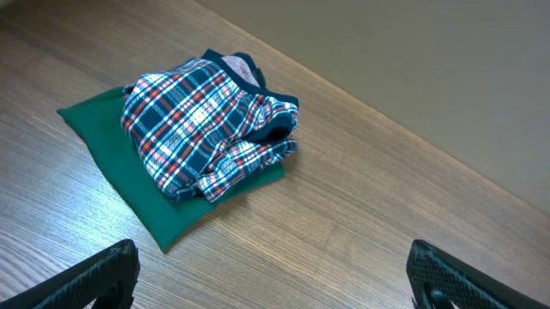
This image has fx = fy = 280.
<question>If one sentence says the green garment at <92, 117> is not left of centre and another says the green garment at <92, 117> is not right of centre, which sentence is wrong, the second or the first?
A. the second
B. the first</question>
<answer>B.</answer>
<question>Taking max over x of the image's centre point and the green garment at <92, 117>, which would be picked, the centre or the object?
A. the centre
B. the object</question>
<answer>A.</answer>
